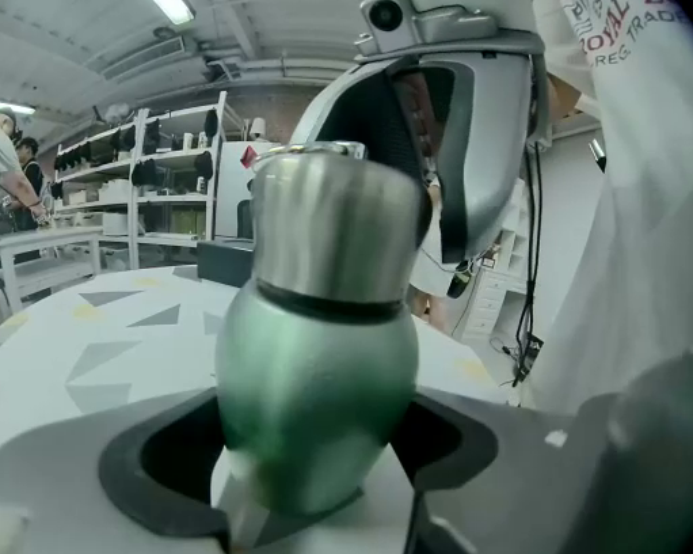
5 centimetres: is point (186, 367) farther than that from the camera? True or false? True
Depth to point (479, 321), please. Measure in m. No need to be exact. 2.05 metres
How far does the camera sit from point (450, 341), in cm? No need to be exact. 28 centimetres
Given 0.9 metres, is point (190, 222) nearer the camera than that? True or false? False
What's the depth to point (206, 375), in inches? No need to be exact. 5 inches
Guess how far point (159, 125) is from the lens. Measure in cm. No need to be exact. 116 centimetres
